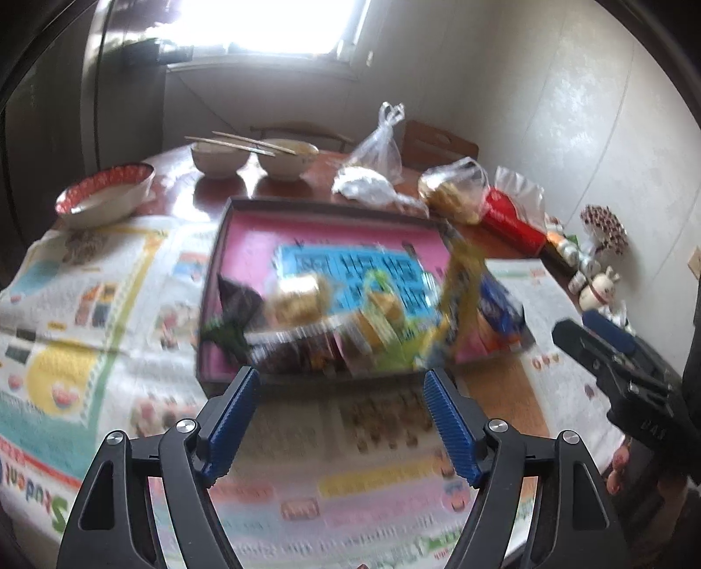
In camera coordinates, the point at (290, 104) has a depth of 100 centimetres.
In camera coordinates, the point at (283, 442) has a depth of 16 centimetres.
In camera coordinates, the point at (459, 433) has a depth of 7 centimetres.
